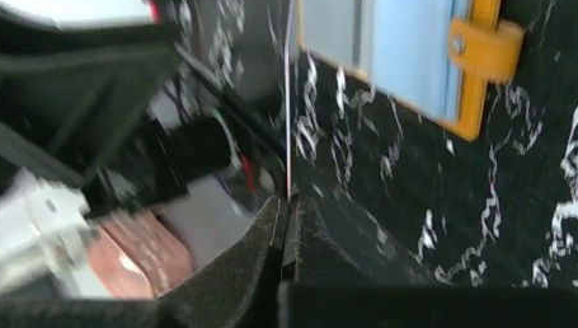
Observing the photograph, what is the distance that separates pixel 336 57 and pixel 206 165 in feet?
0.72

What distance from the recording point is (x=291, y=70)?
41.9 centimetres

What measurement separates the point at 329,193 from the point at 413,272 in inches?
3.72

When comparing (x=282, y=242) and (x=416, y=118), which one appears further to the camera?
(x=416, y=118)

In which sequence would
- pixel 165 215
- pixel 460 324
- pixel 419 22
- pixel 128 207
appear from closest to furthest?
pixel 460 324 < pixel 419 22 < pixel 128 207 < pixel 165 215

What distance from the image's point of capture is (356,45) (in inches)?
12.71

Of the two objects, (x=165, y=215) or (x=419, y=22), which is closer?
(x=419, y=22)

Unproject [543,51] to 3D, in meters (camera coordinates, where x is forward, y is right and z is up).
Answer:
(0.230, 0.110, 0.048)

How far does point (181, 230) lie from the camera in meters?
0.89

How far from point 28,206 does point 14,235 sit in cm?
3.0

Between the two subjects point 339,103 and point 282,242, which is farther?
point 339,103

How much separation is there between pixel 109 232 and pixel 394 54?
76.8 cm

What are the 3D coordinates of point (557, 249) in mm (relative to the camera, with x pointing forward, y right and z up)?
(261, 130, -42)

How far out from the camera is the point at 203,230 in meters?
0.78

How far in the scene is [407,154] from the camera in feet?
1.09

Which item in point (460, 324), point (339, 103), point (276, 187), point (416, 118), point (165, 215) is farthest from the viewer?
point (165, 215)

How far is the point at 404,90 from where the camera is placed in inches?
11.71

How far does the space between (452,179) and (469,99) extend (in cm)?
5.9

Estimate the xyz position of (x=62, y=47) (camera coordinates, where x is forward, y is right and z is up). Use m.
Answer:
(0.338, -0.137, 0.071)

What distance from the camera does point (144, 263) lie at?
0.86 meters

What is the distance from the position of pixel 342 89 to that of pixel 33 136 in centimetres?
19.1

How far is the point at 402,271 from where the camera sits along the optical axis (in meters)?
0.38

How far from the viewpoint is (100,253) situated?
1074 millimetres
